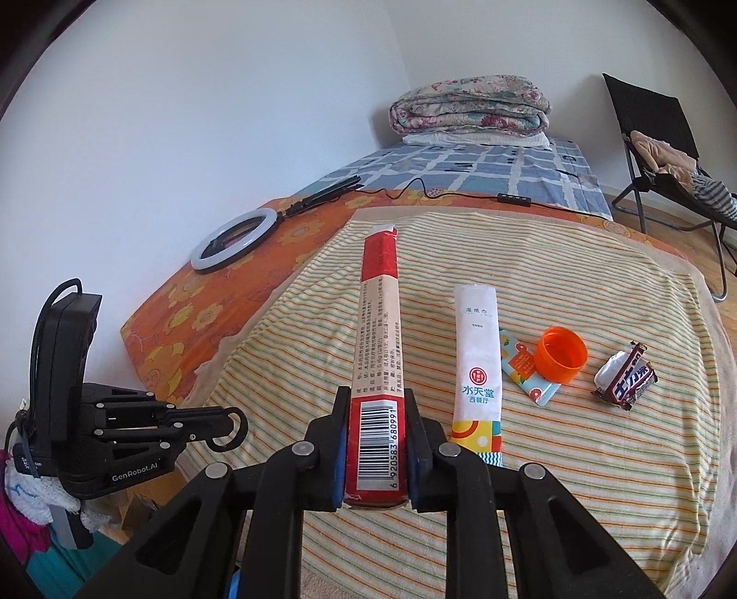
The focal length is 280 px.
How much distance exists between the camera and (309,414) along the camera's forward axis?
0.767 ft

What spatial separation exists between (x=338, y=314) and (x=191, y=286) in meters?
0.44

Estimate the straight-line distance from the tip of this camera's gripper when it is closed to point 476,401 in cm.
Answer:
9.4

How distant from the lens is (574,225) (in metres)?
0.33

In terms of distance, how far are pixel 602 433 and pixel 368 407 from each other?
0.660 ft

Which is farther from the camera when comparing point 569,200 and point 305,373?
point 569,200

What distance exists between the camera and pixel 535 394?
19.6 centimetres

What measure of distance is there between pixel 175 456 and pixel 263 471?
0.12 meters

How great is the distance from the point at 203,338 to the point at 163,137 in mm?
598

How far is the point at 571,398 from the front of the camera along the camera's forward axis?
0.602ft

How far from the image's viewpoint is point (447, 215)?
0.42m

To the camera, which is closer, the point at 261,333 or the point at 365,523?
the point at 365,523

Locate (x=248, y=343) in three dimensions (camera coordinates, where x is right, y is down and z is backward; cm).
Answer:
(-14.4, 2.7, -31.2)

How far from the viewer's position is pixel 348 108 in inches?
39.56

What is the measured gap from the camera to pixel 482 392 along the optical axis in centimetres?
19.0

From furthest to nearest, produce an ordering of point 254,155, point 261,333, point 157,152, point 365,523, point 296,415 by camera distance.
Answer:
point 254,155 → point 157,152 → point 261,333 → point 296,415 → point 365,523

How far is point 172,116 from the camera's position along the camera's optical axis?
1.537 feet

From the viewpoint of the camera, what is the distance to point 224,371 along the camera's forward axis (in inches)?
11.25

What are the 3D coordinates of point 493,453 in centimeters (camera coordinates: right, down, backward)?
(8.2, 8.9, -16.1)

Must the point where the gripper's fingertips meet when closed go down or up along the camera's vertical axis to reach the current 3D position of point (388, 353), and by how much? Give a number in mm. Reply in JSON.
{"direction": "up", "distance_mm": 24}

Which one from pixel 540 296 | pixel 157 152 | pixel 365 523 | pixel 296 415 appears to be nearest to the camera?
pixel 365 523

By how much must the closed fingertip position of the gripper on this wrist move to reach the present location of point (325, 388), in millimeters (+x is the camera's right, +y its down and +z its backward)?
(-43, 26, -122)

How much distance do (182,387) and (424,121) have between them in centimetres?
132.0

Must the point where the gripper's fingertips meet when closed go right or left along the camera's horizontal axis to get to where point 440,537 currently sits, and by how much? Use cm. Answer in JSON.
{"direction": "right", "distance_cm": 4.5}

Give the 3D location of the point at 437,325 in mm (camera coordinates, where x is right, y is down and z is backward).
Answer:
(66, 5, -273)

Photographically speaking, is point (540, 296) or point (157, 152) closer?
point (540, 296)

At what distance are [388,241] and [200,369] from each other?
300mm
